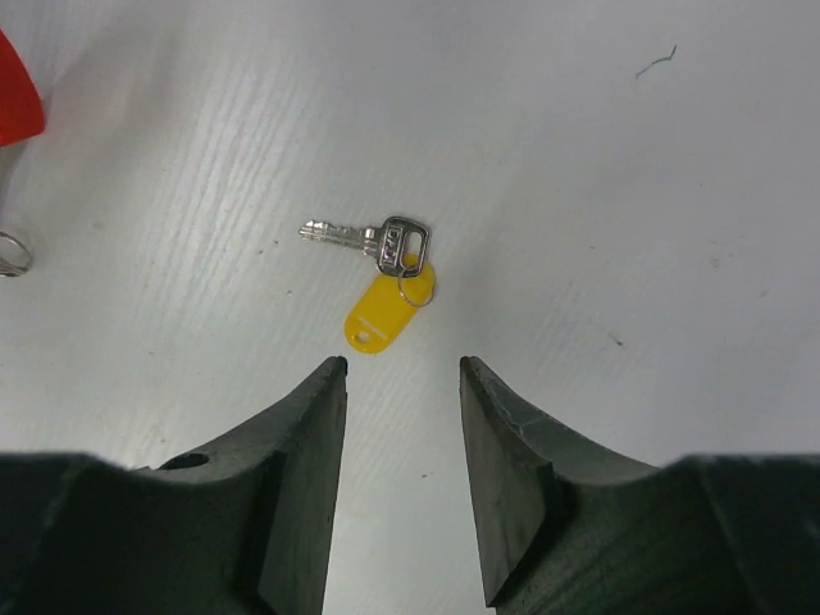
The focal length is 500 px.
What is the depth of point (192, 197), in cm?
20.5
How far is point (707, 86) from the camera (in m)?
0.188
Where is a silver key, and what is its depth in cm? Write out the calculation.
Position in the image: (382, 242)
Opposite edges: (322, 221), (424, 256)
Size in pixels = √((424 − 322)² + (256 − 221)²) = 108 px
Physical size ≈ 4.4 cm
Distance from the camera = focal length × physical size ÷ size in pixels = 500 × 4.4 ÷ 108 = 20.4 cm
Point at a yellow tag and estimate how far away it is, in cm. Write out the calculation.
Position in the image: (382, 313)
Opposite edges: (370, 287), (408, 320)
Size in pixels = √((408 − 370)² + (320 − 287)²) = 50 px
Physical size ≈ 2.2 cm
Distance from the camera = focal length × physical size ÷ size in pixels = 500 × 2.2 ÷ 50 = 22.0 cm
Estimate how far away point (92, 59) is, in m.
0.190
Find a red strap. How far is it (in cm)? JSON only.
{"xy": [21, 108], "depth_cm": 18.7}
